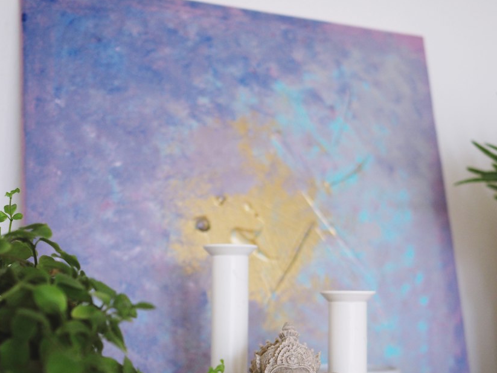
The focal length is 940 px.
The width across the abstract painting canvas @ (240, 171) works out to 447 mm.
